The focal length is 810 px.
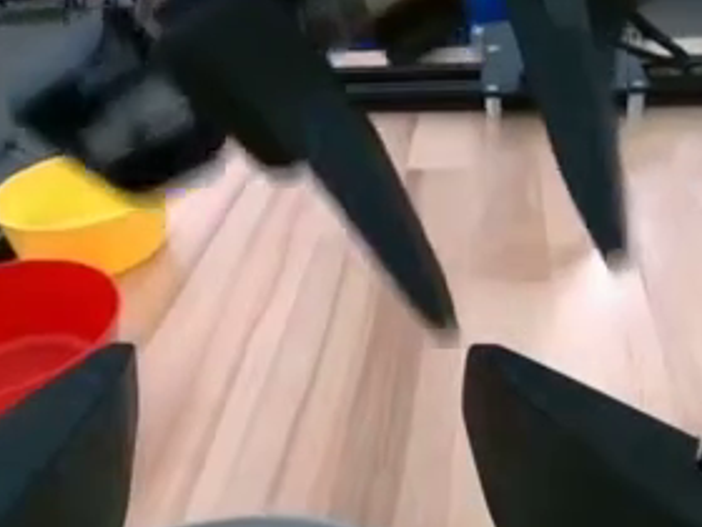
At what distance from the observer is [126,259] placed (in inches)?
19.90

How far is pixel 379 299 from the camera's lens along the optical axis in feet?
1.52

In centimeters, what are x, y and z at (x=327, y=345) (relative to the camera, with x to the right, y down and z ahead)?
(-1.4, 4.2, 42.9)

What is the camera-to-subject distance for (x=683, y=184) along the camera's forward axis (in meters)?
0.56

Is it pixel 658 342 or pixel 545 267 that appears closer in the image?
pixel 658 342

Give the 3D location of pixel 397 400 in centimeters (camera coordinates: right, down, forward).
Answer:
(2.0, 6.4, 38.8)

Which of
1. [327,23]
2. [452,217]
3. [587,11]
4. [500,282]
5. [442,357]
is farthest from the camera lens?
[452,217]

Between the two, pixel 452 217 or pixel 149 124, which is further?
pixel 452 217

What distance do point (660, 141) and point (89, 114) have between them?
52.6 centimetres

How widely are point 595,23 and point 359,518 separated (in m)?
0.23

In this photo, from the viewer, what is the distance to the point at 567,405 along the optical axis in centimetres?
8.8

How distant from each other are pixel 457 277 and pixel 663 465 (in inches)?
16.01

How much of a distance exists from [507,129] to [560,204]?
0.14 meters

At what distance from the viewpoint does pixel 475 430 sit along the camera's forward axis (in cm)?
10.7

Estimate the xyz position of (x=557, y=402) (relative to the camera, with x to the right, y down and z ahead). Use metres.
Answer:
(0.021, 0.014, 0.089)

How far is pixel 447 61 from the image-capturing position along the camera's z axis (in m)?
0.78

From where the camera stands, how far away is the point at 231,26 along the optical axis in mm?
167

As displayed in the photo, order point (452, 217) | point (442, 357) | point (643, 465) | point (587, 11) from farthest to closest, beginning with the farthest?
point (452, 217) > point (442, 357) > point (587, 11) > point (643, 465)

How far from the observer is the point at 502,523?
0.323 ft

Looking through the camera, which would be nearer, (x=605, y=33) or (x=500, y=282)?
(x=605, y=33)

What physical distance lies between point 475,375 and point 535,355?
1.036 feet

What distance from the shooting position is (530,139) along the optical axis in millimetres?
642

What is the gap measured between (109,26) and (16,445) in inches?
5.44
